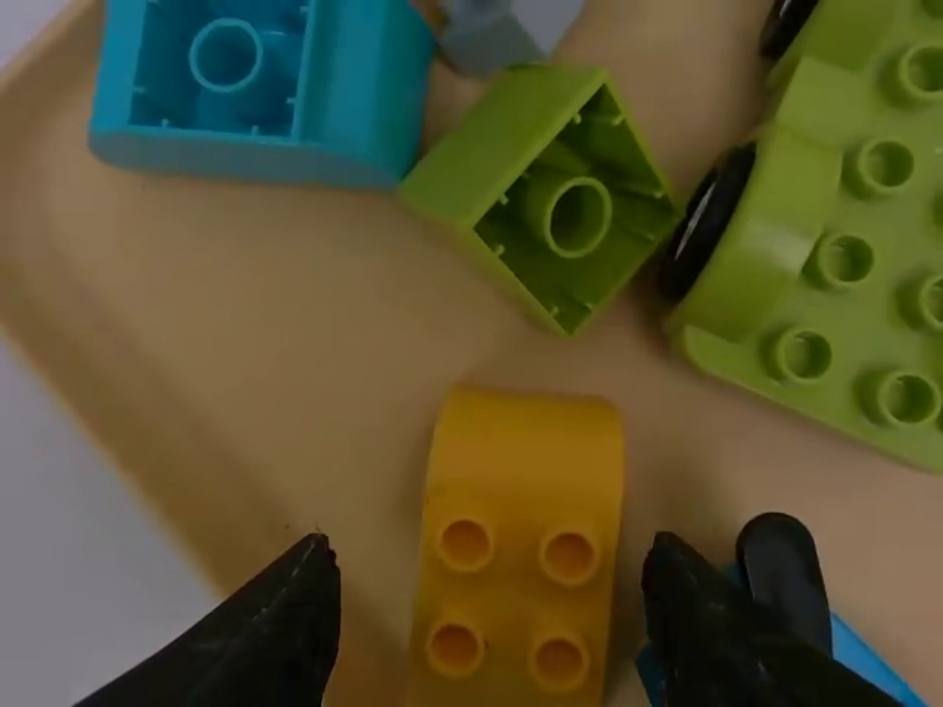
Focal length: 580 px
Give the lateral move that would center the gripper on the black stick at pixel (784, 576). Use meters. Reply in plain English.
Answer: The arm's lateral step to align the jaws with the black stick at pixel (784, 576) is 0.045 m right.
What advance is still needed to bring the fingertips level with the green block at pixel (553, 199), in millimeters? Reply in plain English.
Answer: The approach-axis offset between the TCP and the green block at pixel (553, 199) is 23 mm.
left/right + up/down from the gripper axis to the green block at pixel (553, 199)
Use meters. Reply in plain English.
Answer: The sideways and vertical offset from the gripper's axis to the green block at pixel (553, 199) is 0.010 m right and 0.055 m up.
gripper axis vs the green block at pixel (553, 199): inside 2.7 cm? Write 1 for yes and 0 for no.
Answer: 0
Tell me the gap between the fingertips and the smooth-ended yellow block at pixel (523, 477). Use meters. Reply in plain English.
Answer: The gap from the gripper tips to the smooth-ended yellow block at pixel (523, 477) is around 0.016 m.
